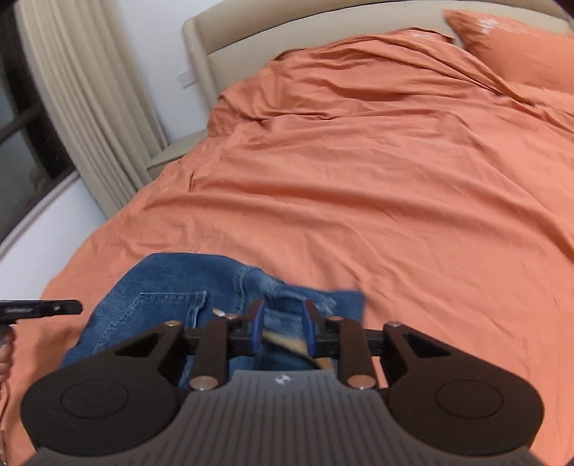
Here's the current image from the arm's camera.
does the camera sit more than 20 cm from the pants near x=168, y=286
yes
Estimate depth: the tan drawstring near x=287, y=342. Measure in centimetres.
17.9 cm
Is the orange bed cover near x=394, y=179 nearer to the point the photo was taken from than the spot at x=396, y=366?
no
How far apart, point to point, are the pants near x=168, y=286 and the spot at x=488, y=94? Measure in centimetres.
79.5 cm
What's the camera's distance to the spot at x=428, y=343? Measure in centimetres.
7.2 cm
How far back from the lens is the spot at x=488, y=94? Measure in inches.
17.6 in
